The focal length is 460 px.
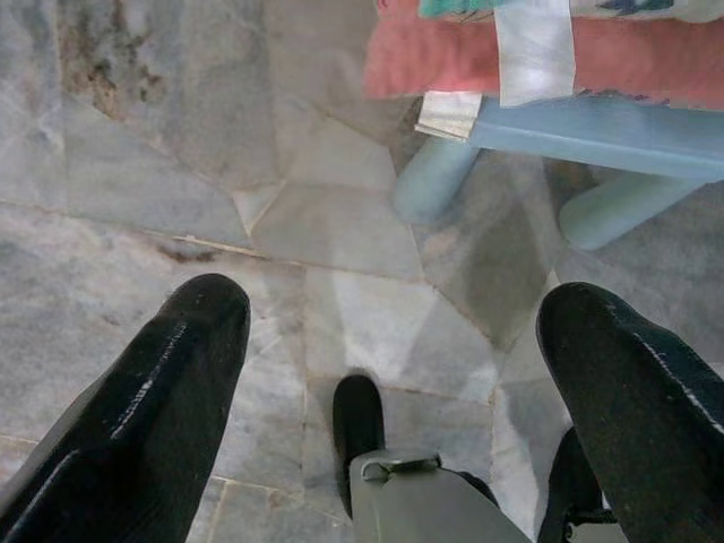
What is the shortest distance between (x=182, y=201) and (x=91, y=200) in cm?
13.6

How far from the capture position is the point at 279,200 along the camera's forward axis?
0.704 metres

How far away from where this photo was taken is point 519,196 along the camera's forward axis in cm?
72.7

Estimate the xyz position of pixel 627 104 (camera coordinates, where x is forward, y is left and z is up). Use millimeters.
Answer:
(416, -239, 151)

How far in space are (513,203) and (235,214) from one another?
0.430m

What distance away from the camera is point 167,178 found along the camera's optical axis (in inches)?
27.59

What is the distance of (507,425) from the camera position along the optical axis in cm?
67.9

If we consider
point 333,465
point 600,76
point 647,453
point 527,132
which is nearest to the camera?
point 647,453

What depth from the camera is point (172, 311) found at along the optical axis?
85mm

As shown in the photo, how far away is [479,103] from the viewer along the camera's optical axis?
14.77 inches

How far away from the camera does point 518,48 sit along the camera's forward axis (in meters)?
0.291

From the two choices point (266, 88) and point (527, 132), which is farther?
point (266, 88)

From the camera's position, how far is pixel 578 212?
0.670 metres

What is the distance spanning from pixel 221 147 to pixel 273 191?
0.354ft

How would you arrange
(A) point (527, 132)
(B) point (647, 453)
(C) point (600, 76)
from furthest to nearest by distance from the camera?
(A) point (527, 132) > (C) point (600, 76) > (B) point (647, 453)

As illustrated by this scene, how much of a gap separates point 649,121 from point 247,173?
528 millimetres

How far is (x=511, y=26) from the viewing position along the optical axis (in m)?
0.283

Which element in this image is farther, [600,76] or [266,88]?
[266,88]

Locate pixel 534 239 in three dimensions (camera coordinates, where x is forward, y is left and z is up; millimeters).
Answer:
(719, -265, 50)

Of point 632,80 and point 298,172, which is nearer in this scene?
point 632,80

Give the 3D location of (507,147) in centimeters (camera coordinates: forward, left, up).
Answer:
(44.2, -13.7, 11.9)

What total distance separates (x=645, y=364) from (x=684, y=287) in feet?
2.643

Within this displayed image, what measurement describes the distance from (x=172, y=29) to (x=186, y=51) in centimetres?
4.4
